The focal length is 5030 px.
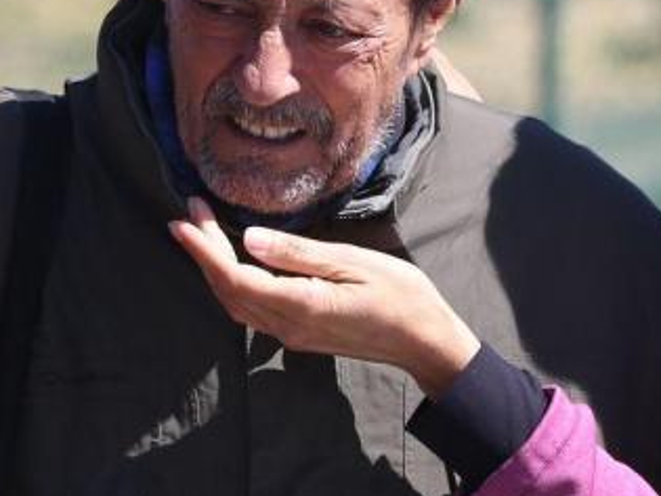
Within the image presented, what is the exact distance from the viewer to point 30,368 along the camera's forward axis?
5547mm

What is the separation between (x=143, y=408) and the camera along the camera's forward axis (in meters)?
5.52

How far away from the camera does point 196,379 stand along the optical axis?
18.1ft

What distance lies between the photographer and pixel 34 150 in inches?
225

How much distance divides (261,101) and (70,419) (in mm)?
448

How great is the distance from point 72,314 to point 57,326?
0.02m

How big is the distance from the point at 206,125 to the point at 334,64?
15 cm

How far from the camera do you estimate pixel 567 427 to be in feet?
16.5

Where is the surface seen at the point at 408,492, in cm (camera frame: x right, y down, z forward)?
(9, 27, 552)

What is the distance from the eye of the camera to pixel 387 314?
5.04 meters

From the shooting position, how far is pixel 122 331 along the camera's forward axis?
556 cm

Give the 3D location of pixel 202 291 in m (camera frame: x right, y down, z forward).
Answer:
(-0.14, 0.05, 5.56)

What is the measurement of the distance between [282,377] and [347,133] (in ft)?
0.91

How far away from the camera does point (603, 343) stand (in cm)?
576

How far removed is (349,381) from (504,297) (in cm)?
29

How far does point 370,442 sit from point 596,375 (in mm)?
346

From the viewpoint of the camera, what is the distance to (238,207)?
5.46 meters

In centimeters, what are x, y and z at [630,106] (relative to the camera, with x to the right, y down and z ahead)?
(158, -75, 2650)
